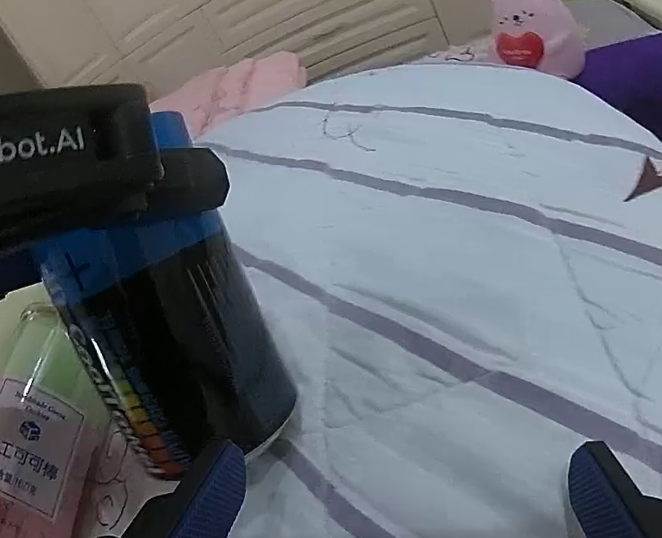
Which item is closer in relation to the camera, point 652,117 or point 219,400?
point 219,400

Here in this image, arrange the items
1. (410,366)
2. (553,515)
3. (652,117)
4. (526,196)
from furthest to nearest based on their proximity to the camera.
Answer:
(652,117) > (526,196) > (410,366) > (553,515)

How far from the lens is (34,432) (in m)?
0.181

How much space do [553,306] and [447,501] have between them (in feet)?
0.238

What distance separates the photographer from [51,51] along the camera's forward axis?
179.4cm

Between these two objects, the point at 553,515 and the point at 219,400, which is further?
the point at 219,400

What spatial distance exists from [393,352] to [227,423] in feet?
0.209

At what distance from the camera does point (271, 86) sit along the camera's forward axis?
1.301 m

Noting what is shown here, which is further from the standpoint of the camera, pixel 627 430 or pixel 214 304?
pixel 214 304

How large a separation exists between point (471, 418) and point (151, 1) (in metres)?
2.046

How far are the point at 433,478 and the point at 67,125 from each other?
12.9cm

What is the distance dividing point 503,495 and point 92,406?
18.7 centimetres

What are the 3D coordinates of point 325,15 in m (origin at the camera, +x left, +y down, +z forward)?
(0.049, -0.958, 1.741)

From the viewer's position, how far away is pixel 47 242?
122mm

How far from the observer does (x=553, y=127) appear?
0.728 ft

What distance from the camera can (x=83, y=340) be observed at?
133mm

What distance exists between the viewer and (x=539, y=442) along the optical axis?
12.5cm

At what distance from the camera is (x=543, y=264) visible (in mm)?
169

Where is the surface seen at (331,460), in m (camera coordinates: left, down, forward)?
(0.001, 0.062, 0.157)

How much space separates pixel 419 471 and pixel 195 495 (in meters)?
0.073

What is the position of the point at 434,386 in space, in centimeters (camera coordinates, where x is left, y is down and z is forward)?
(-3.3, 3.8, 15.7)

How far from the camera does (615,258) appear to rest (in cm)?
15.4

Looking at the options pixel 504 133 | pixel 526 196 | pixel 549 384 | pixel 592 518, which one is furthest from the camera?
pixel 504 133
